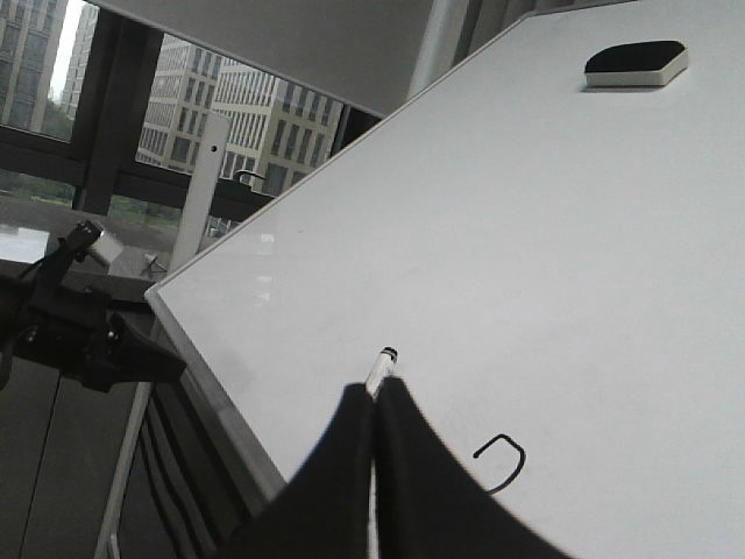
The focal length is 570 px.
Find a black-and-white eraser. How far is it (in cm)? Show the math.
Pixel: (634, 65)
Edges: (586, 64), (687, 64)
Size in pixels = 687 - 586 = 101 px
Real size ≈ 11.7 cm
Depth = focal length × real size / size in pixels = 570 × 11.7 / 101 = 66.0 cm
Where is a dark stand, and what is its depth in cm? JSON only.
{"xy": [83, 331], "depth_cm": 43.5}
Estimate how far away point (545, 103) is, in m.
0.763
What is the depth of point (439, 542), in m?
0.063
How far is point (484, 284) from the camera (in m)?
0.525
